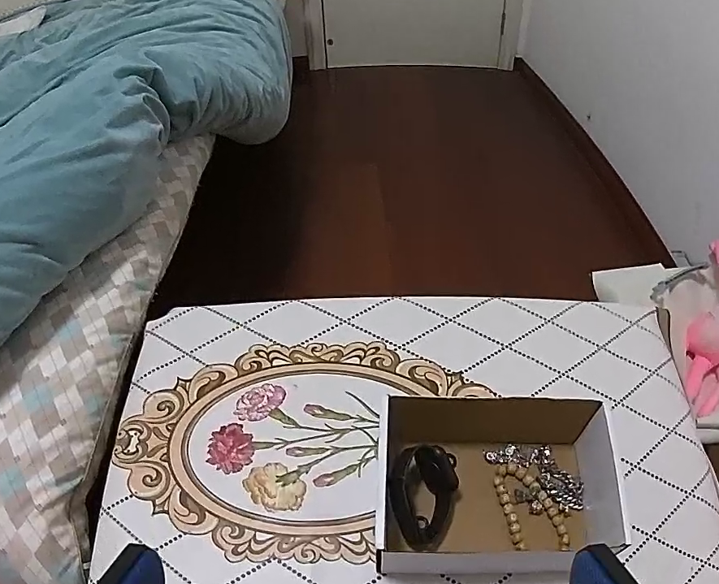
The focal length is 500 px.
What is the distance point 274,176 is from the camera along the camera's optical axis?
1.492 meters

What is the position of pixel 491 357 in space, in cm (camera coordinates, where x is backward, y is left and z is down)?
(-46.5, -12.7, 6.1)

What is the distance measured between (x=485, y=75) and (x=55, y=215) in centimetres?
206.2

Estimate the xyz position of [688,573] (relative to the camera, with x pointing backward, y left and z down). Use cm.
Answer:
(-30.3, -28.3, 22.0)

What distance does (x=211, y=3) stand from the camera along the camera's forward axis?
1.178 m

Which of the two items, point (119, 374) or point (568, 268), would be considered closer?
point (119, 374)

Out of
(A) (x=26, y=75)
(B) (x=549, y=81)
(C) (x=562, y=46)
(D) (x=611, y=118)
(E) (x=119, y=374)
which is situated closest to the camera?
(E) (x=119, y=374)

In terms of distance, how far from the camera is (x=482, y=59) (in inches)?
83.49

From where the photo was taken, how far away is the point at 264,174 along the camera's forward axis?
1.506 metres

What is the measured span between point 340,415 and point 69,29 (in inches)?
63.69

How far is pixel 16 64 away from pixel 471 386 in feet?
3.884

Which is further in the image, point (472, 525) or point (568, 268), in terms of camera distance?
point (568, 268)

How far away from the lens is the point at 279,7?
1.414m

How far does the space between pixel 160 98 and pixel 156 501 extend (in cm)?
56.6

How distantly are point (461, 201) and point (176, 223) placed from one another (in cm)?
89.7

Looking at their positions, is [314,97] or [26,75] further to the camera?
[314,97]

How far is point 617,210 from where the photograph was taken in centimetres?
138.5

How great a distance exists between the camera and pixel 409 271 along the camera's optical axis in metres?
1.190

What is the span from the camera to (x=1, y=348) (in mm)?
442

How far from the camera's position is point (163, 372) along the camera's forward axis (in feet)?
1.522

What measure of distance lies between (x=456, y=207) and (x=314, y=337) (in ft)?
3.181

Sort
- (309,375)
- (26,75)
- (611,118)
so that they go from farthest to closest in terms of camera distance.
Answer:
1. (611,118)
2. (26,75)
3. (309,375)

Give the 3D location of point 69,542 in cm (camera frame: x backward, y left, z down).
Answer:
(-35.9, 27.2, 21.5)
